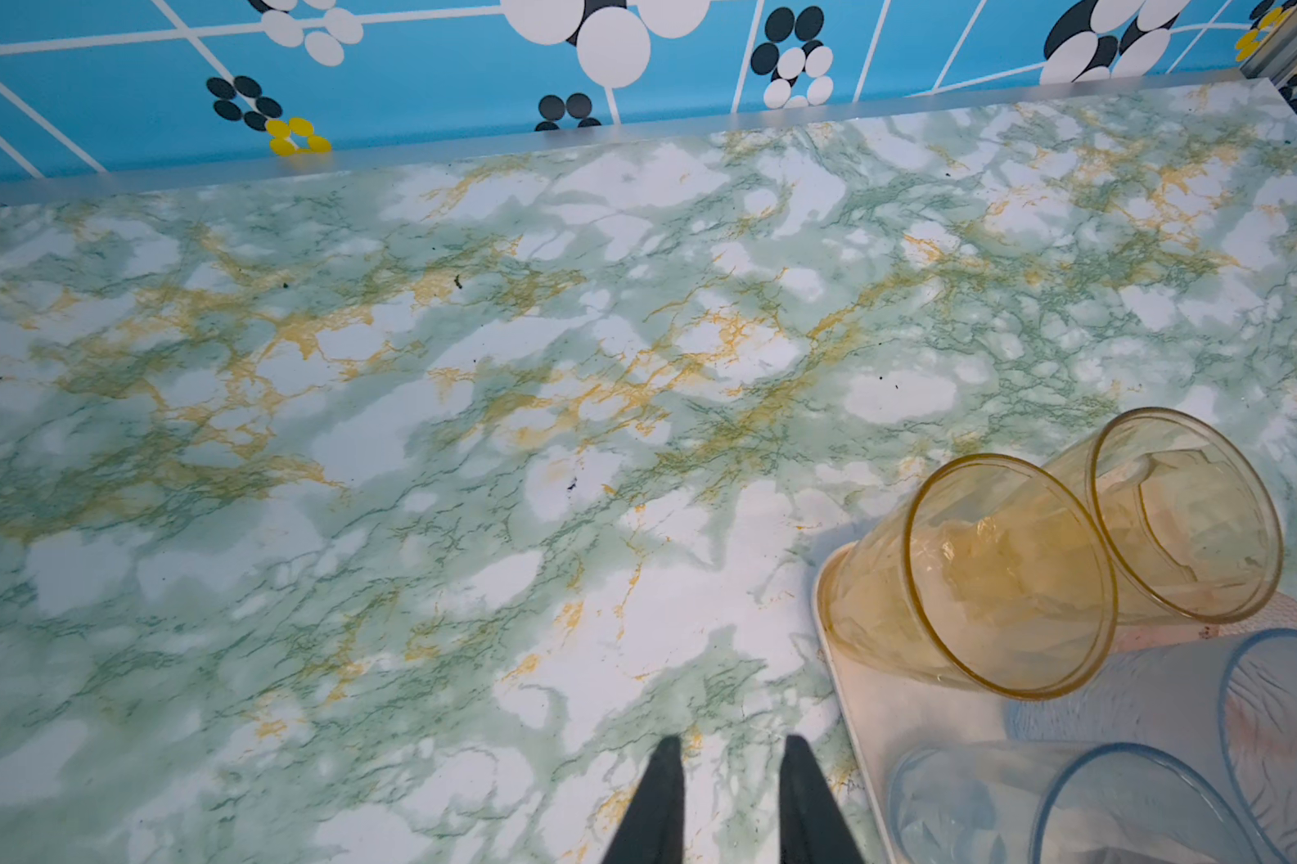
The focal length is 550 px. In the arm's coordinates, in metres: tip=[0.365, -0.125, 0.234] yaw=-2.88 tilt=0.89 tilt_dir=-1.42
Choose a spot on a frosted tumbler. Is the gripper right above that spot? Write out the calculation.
Frosted tumbler: pixel (1188, 697)
Spot straight below the gripper: (666, 727)
Offset right in the image: about 0.185 m
Offset up in the image: about 0.011 m
Image right, in the arm's axes = (cos(yaw), sin(yaw)) = (cos(-2.88), sin(-2.88)) = (-0.966, -0.259)
Image up, in the arm's axes = (-sin(yaw), cos(yaw)) = (0.259, -0.966)
Move = offset right * image right + offset up * image up = 0.185 * (-0.966, -0.259) + 0.011 * (0.259, -0.966) = (-0.176, -0.059) m
New position = tip + move = (0.365, -0.125) + (-0.176, -0.059) = (0.189, -0.184) m
Distance to move = sqrt((-0.176)^2 + (-0.059)^2) = 0.186 m
Lined up (within 0.02 m)? 0.186 >= 0.02, so no
